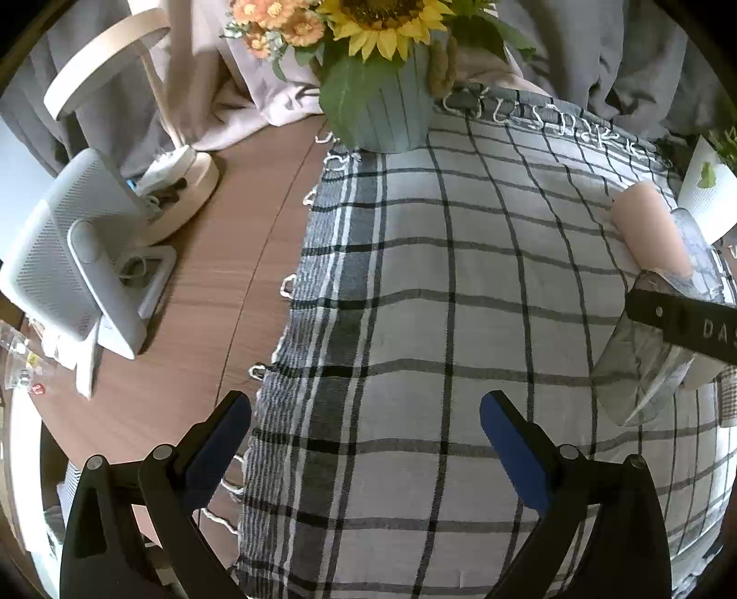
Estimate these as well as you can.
How far into the scene is the surface at (150, 290), counting from the camera? Use a full sentence. -> The distance between the lens and the surface at (150, 290) is 9.7 inches.
So which is further, the lamp or the surface at (194, 290)? Use a full sentence. (Use "not visible" if it's out of view.) -> Ranking the lamp and the surface at (194, 290) by depth, the farther comes out as the lamp.
